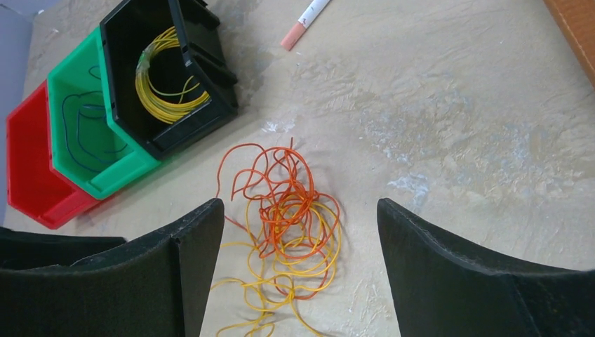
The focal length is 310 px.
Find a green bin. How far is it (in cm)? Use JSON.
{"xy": [99, 158], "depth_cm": 41.5}
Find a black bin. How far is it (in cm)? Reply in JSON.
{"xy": [141, 17], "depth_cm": 36.7}
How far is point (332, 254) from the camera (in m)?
0.277
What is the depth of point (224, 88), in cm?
33.8
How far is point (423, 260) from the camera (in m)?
0.094
